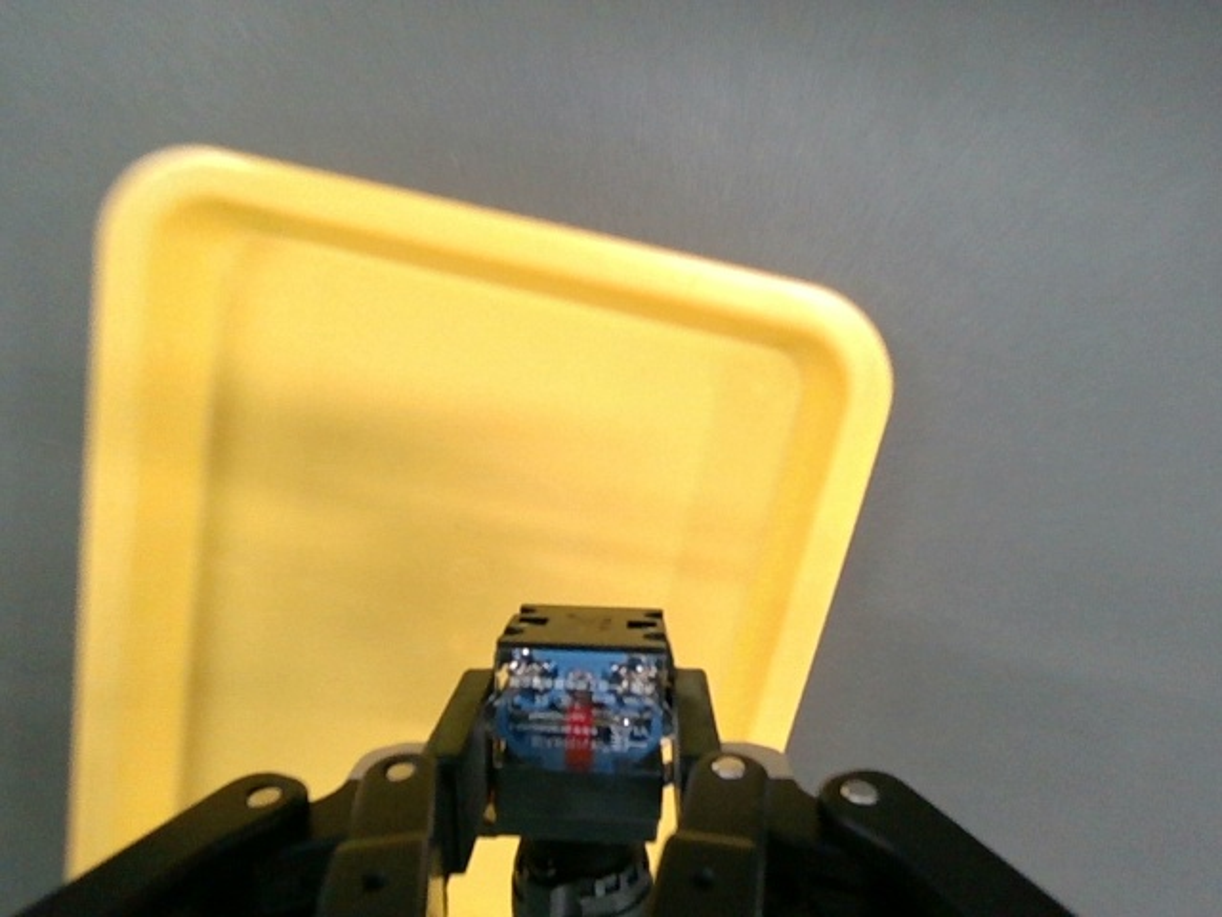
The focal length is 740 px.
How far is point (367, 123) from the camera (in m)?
0.258
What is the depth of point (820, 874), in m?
0.103
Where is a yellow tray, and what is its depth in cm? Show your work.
Position in the image: (392, 415)
Edge pixels: (84, 508), (847, 544)
Apparent span = sqrt((847 - 84)**2 + (544 - 508)**2) = 764 px
Physical span ~ 27.0 cm
Depth = focal length * physical span / apparent span = 740 * 27.0 / 764 = 26.2 cm
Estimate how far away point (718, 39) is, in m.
0.250
